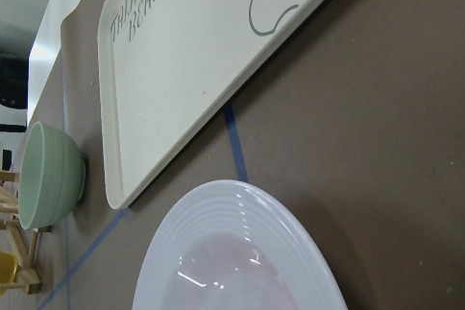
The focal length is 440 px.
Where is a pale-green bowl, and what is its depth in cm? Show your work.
Position in the image: (52, 178)
Edge pixels: (44, 227), (59, 130)
Size in the image = sqrt((59 - 44)^2 + (227 - 130)^2) = 98 px
True size ≈ 11.9 cm
Depth = focal length * true size / size in the image = 440 * 11.9 / 98 = 53.4 cm
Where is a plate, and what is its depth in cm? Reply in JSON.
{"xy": [233, 266], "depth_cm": 26.3}
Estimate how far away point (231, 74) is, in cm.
31.1
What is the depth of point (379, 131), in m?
0.21
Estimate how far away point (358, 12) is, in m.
0.23
